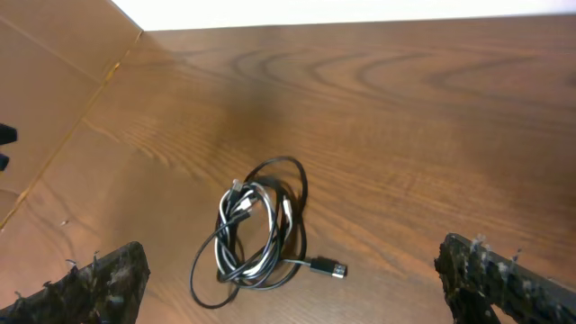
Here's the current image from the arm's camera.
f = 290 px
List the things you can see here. A bundle of black and grey cables with a USB plug, a brown wooden surface, two dark gripper fingers, and a small part of a dark object at the left edge.
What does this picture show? A tangled bundle of black and grey cables, one with a visible USB plug, lies on a brown wooden surface with dark gripper fingers at the lower corners.
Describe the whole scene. A loose bundle of black and light grey cables rests on a brown wood-grain surface, with a USB plug sticking out to one side. Dark, speckled gripper fingers reach in from the lower left and lower right corners. The rest of the surface is mostly clear, and a bright white area shows beyond its far edge.
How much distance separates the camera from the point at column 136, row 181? 58.7 centimeters
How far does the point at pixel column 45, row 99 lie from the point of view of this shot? 81.3 centimeters
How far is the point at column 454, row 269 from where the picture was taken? 8.7 centimeters
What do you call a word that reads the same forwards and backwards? It is called a palindrome.
